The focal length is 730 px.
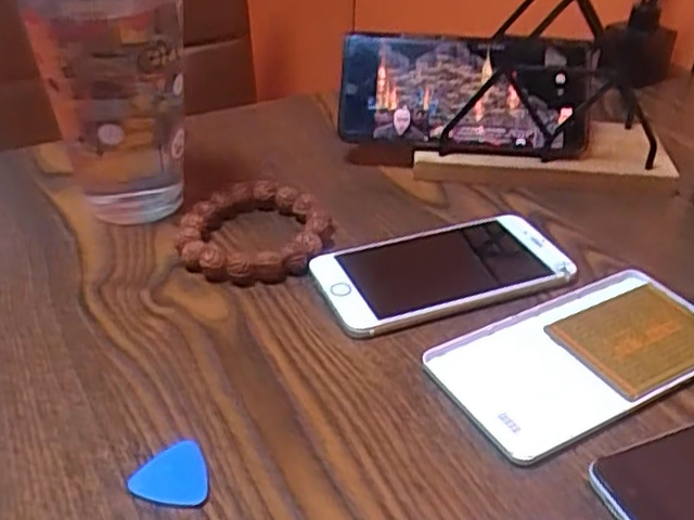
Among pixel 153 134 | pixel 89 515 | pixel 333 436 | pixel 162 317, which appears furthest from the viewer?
pixel 153 134

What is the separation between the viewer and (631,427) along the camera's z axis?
1.019ft

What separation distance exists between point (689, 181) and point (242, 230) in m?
0.288

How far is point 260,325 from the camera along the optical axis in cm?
36.1

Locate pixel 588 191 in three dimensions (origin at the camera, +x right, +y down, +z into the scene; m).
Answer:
(0.157, -0.045, 0.479)

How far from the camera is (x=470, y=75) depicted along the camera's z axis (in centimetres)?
48.5

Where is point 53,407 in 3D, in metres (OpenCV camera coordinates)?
(-0.126, 0.064, 0.315)

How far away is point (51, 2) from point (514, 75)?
27.7cm

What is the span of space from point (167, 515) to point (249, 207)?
0.212m

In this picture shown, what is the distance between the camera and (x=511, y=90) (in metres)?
0.477

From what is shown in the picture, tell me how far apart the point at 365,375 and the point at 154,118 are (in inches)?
7.92

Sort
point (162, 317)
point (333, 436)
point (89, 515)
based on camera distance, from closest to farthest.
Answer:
1. point (89, 515)
2. point (333, 436)
3. point (162, 317)

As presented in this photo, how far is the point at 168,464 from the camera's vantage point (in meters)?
0.288

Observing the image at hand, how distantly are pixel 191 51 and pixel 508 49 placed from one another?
70.6 cm

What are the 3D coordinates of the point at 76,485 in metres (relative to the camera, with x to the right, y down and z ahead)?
(-0.104, 0.087, 0.282)

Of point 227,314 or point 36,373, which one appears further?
point 227,314

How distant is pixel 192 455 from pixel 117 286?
129 mm

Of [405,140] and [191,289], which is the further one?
[405,140]

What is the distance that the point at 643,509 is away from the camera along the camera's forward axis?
0.268m

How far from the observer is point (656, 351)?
1.138ft

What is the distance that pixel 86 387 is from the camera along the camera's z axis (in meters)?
0.327

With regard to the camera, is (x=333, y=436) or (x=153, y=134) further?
(x=153, y=134)

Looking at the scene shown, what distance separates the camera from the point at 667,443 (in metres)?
0.298
